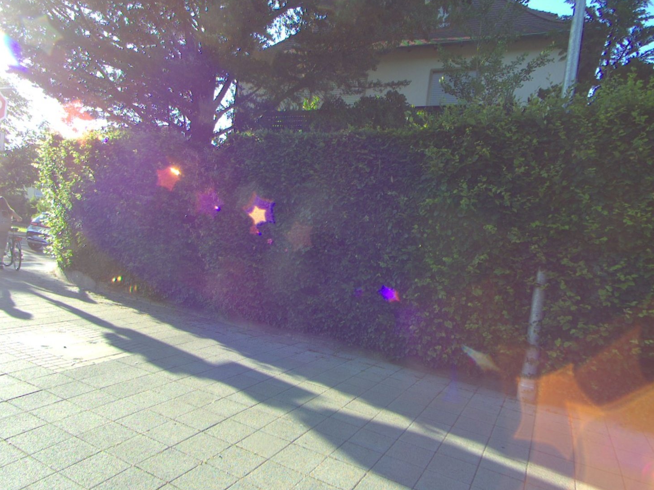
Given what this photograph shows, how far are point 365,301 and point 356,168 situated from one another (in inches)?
65.2

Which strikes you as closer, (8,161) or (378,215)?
(378,215)

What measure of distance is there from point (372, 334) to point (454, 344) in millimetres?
1025

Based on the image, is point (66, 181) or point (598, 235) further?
point (66, 181)

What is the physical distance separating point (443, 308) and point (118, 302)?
554 cm

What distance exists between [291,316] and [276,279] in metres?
0.56

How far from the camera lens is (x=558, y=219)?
4.83 m

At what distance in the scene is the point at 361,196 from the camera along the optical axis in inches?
227

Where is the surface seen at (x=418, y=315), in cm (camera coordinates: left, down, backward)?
(-110, 82, -542)

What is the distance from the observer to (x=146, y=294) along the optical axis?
7634 mm

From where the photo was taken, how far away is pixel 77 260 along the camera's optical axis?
8626mm

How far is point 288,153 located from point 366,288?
2116mm

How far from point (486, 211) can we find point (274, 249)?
281cm

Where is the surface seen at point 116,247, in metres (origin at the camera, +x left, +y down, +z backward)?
(3.80, 0.04, -7.82)

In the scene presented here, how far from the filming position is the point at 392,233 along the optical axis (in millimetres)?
5551

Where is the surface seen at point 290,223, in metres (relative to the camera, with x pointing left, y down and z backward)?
(0.51, -0.30, -6.23)

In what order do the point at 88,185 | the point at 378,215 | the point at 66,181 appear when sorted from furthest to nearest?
the point at 66,181
the point at 88,185
the point at 378,215

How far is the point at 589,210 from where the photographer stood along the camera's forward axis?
4651 millimetres

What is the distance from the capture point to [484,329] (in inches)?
200

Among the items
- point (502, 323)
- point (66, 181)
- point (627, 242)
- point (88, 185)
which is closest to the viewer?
point (627, 242)

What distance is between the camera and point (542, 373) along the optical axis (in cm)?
487

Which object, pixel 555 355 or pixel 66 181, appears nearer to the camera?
pixel 555 355

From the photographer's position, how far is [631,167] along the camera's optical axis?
4.44m
